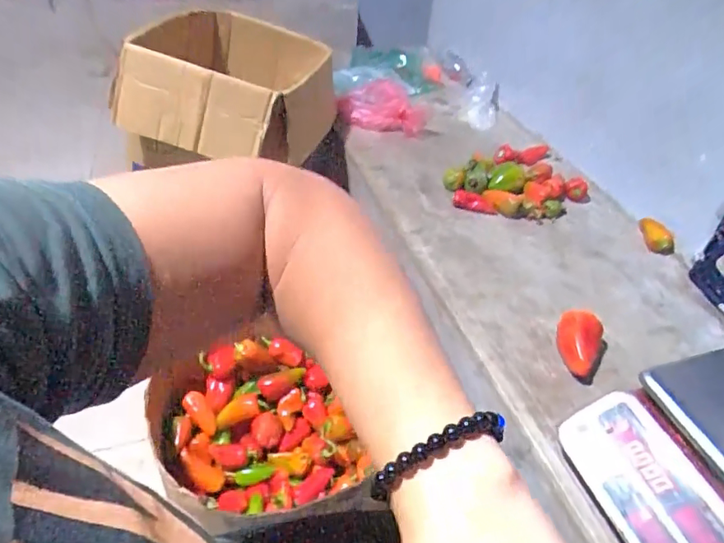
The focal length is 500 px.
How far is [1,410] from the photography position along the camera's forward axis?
0.15m

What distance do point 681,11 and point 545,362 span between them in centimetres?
113.7

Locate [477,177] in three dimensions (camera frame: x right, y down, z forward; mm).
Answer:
(206, -168, 895)

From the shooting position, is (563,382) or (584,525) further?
(563,382)

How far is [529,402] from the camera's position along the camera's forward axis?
0.62 m

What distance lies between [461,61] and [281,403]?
93.0cm

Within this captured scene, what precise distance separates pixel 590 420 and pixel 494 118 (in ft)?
2.48

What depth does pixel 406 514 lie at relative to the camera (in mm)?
196

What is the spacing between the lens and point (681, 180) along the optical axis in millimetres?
1599

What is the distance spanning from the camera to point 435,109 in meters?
1.14

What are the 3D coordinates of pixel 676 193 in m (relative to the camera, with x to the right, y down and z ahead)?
(0.995, -0.246, 1.589)

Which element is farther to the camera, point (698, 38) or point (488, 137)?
point (698, 38)

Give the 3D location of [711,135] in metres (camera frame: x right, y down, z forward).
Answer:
(1.000, -0.390, 1.439)

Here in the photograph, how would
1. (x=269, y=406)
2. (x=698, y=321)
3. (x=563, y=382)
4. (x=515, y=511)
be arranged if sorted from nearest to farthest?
1. (x=515, y=511)
2. (x=563, y=382)
3. (x=698, y=321)
4. (x=269, y=406)

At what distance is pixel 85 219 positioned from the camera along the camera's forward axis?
0.649 ft

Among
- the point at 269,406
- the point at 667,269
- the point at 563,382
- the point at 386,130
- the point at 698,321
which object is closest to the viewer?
the point at 563,382

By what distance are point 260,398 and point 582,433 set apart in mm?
572

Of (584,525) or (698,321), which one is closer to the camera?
(584,525)

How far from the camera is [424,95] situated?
1.23m

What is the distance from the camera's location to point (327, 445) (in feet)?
2.88

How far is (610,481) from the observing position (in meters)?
0.48

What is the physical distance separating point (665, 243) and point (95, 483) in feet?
2.90

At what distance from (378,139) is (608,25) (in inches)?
30.72
